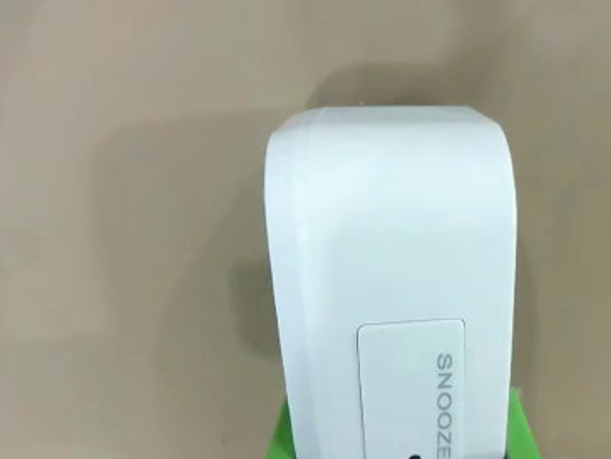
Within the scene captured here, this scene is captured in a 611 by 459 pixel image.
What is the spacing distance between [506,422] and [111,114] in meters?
0.145

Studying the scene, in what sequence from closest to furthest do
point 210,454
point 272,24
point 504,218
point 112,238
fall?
point 504,218 < point 272,24 < point 112,238 < point 210,454

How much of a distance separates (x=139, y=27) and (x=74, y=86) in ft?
0.095

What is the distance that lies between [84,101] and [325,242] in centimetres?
11.8

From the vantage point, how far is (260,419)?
0.212 meters

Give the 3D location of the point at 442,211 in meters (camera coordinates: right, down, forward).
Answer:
(0.023, -0.003, 0.101)

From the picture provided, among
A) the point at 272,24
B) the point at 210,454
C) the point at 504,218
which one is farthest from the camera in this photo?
the point at 210,454

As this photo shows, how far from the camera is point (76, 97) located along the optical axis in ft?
0.607

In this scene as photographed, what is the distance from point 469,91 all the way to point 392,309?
8.8 centimetres

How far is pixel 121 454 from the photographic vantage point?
22.7 centimetres

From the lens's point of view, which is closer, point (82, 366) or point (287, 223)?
point (287, 223)

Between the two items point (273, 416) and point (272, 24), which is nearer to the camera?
point (272, 24)

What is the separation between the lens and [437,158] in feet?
0.336

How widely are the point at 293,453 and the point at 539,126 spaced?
0.114 metres

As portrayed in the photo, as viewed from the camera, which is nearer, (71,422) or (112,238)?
(112,238)

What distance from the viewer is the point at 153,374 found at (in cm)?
21.2

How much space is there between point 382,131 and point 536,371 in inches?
4.93

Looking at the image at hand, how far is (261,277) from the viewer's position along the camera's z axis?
195 millimetres

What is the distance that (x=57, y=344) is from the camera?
0.214 meters

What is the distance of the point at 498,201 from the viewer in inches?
3.98

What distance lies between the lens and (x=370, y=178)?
102mm

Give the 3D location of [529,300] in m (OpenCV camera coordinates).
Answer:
(0.071, 0.023, 0.185)

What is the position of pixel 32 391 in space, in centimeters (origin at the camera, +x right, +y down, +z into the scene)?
(-11.1, 6.2, 22.4)
